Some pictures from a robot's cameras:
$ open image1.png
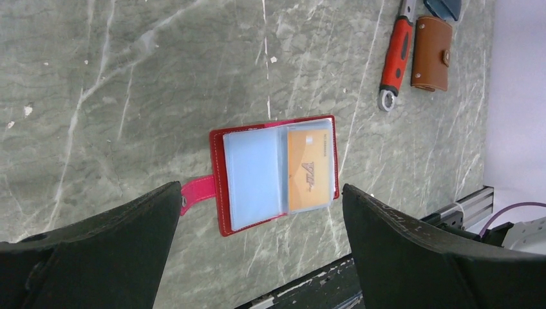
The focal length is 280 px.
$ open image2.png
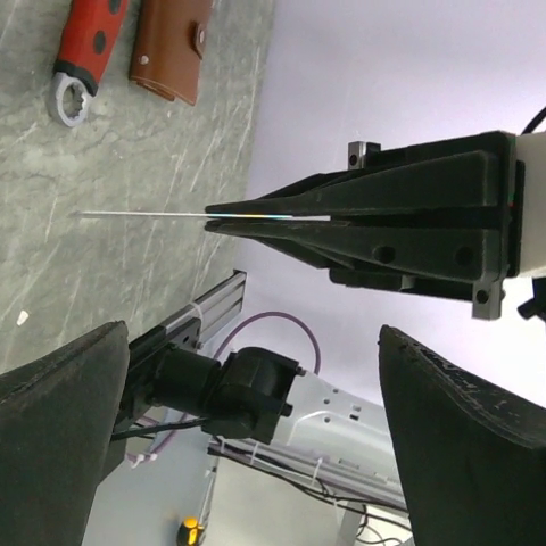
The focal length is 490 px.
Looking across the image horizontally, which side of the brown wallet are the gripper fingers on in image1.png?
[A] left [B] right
A

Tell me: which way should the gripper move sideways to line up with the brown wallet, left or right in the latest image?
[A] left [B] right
A

